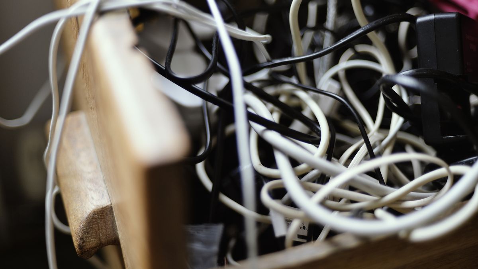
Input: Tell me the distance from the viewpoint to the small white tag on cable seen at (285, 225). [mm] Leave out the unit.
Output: 328
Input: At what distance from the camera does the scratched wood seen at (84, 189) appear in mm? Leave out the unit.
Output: 358
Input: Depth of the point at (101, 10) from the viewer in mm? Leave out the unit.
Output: 281
